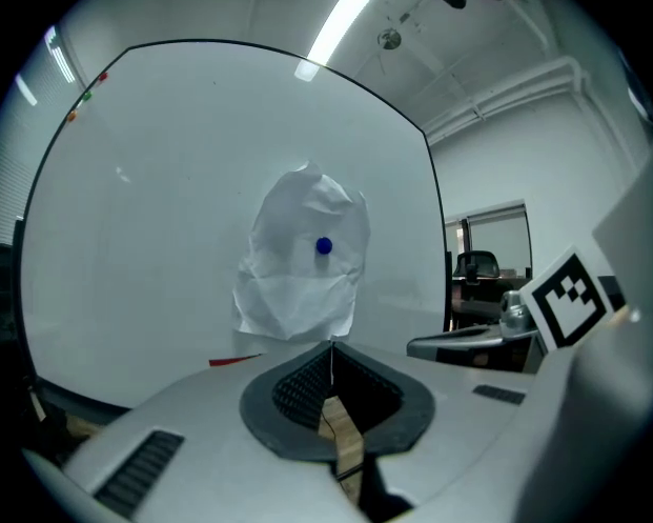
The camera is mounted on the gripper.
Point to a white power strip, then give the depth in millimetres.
The camera can't see the white power strip from here.
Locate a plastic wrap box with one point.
There isn't a plastic wrap box in this view.
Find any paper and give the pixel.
<303, 257>
